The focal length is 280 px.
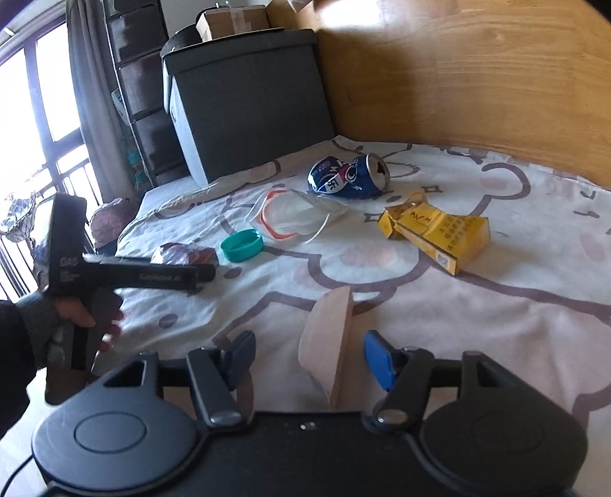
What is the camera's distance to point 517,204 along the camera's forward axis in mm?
259

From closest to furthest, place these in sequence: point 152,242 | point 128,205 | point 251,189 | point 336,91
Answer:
point 152,242, point 251,189, point 336,91, point 128,205

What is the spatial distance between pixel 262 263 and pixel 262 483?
25.5cm

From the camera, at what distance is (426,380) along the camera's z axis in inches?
2.82

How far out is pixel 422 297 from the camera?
7.52 inches

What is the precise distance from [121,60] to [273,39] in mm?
962

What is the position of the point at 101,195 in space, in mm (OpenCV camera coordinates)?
(-1404, -469, 1468)

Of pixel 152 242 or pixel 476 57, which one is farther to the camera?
pixel 152 242

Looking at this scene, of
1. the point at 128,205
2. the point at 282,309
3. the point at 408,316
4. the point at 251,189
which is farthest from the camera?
the point at 128,205

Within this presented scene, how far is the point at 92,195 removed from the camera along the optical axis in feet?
5.02

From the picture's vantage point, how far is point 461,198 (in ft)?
0.99

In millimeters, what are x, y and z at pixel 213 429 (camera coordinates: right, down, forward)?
(-21, 35, 51)

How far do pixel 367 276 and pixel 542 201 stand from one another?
0.24m

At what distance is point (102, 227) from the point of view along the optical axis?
3.880 feet

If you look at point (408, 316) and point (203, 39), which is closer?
point (408, 316)

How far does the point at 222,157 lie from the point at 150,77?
2.957 ft

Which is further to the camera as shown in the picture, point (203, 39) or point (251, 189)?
point (203, 39)

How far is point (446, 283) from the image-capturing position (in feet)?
0.64

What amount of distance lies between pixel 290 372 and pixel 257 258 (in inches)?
6.28

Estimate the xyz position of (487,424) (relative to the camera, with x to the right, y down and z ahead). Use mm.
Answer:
(39, 35, 47)

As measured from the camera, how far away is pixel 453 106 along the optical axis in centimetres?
38.7

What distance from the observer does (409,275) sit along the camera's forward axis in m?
0.21

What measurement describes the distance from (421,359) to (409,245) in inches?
7.12
